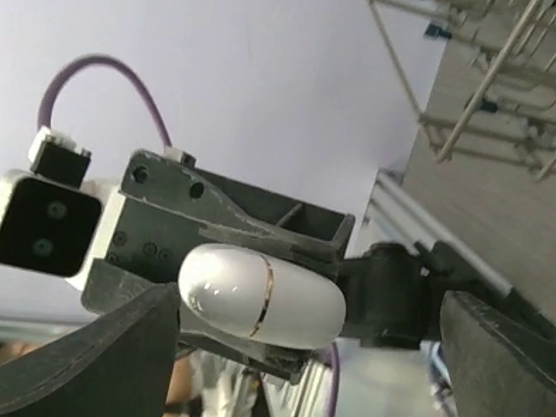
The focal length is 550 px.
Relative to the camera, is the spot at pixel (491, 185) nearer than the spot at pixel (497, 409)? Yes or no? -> no
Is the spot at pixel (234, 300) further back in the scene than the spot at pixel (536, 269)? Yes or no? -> no
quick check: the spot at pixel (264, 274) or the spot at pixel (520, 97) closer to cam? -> the spot at pixel (264, 274)
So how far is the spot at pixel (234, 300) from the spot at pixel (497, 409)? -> about 75 mm
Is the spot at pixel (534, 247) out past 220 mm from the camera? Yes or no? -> yes
